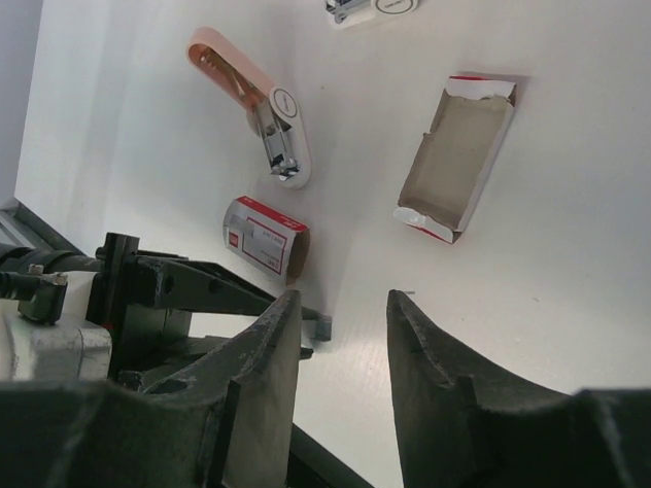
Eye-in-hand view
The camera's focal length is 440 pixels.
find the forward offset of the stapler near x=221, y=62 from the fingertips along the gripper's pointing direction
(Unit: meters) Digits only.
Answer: 0.174
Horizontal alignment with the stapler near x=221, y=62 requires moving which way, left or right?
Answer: left
